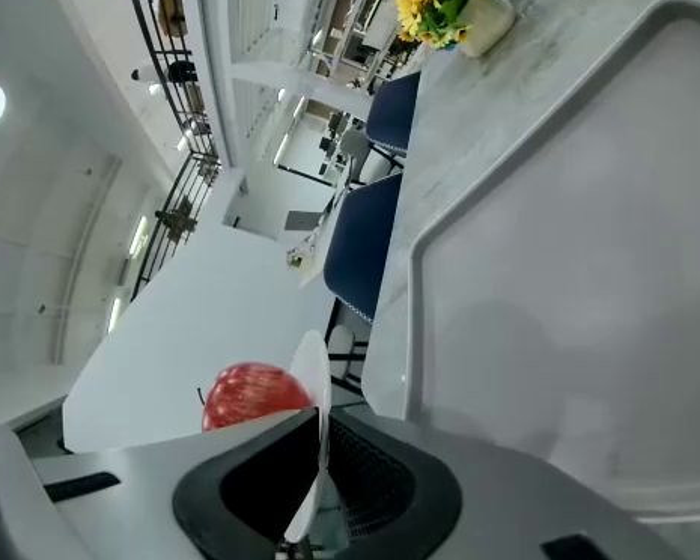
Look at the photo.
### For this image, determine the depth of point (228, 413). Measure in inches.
I'd estimate 4.5 in.

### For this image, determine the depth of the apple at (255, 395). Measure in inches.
I'd estimate 4.9 in.

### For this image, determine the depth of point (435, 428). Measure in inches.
I'd estimate 6.9 in.

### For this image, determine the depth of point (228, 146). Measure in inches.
I'd estimate 135.8 in.

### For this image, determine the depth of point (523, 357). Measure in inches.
I'd estimate 5.2 in.

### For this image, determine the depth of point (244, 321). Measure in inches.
I'd estimate 100.1 in.

